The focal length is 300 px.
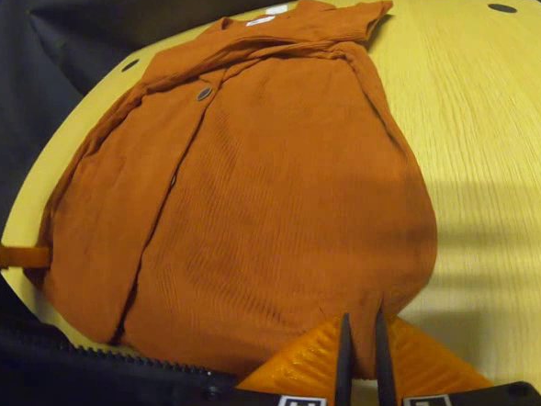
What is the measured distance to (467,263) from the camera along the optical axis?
0.427ft

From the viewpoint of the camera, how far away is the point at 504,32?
0.781ft

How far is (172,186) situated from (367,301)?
180 millimetres

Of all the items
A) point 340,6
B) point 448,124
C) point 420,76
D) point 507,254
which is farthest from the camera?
point 340,6

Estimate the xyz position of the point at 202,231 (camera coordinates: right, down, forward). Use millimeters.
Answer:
(-48, 22, 202)

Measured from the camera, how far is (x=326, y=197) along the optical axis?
7.35 inches

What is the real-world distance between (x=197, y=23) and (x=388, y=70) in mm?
625

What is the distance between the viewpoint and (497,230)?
13.1 cm

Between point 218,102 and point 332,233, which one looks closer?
point 332,233

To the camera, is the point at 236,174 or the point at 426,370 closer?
the point at 426,370

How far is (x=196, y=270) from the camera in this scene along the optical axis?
0.611 ft

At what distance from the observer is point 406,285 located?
13.9cm

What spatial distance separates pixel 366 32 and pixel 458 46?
11.3cm

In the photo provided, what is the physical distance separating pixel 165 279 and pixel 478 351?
19.5cm

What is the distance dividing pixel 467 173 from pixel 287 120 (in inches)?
5.92

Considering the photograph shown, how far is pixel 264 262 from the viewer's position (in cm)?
17.5

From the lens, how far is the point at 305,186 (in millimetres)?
197

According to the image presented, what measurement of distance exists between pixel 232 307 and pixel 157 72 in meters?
0.392

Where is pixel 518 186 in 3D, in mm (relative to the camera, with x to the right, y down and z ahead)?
(154, -11, 138)

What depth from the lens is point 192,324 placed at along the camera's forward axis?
6.51 inches

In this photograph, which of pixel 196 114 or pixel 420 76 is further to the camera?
pixel 196 114

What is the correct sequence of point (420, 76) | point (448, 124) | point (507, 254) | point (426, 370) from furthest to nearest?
point (420, 76) > point (448, 124) > point (507, 254) > point (426, 370)

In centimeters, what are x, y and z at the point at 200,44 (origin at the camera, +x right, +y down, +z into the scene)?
(-13.0, -26.9, 39.1)
